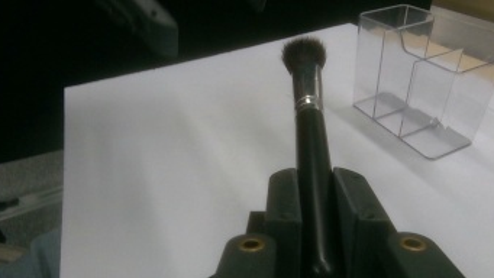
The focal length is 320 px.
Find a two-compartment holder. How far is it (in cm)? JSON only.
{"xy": [416, 109], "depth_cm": 28.4}
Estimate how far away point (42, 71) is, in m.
1.071
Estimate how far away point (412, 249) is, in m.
0.063
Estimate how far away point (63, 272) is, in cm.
22.6
